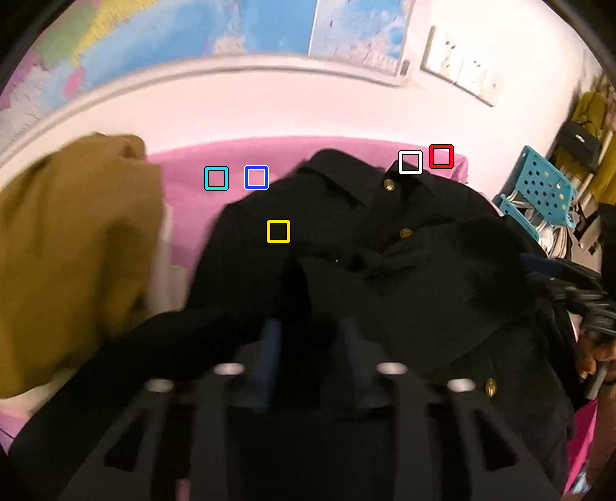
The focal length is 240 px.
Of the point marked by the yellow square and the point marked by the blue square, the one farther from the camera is the point marked by the blue square.
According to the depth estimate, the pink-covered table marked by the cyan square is 10 inches from the camera.
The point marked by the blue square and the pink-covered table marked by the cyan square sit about 2 inches from each other.
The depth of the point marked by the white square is 14 inches.
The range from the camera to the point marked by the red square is 15 inches.
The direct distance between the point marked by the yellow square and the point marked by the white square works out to 13 inches.
